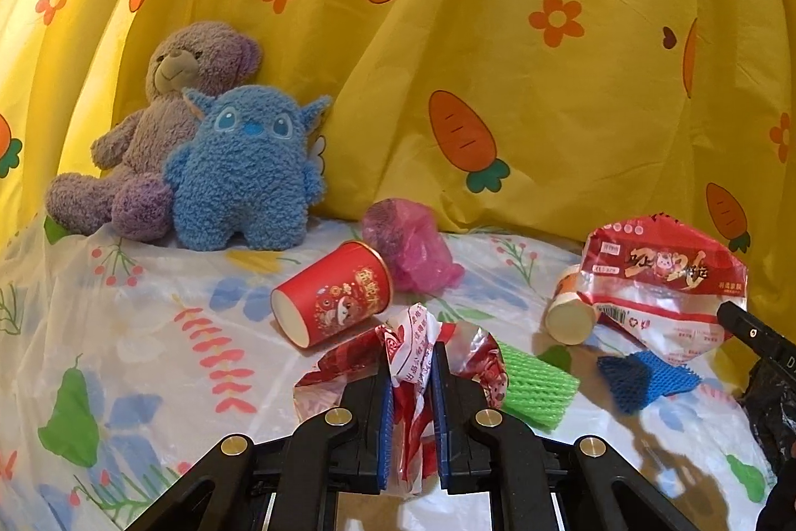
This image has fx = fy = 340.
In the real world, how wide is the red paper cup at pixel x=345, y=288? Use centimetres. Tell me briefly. Just about 5.7 centimeters.
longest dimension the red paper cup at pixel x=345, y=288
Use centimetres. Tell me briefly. 10.0 centimeters, roughly.
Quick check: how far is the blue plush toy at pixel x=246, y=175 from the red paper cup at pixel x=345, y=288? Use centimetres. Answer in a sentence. I'd say 18.5 centimeters.
